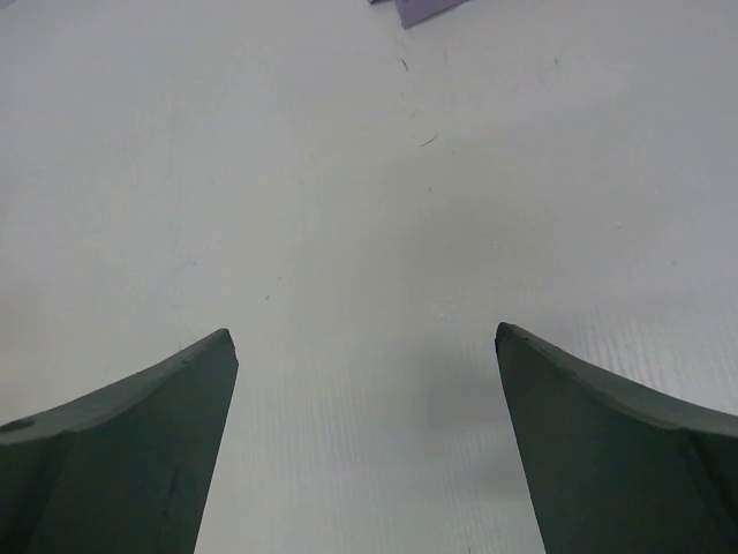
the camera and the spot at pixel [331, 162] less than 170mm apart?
no

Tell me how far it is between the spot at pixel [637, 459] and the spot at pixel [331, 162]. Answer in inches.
approximately 11.7in

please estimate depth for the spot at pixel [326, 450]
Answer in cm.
approximately 28.7cm

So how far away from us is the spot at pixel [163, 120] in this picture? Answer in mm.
approximately 416mm

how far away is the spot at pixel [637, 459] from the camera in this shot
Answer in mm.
approximately 72mm

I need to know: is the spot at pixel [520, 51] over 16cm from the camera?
yes

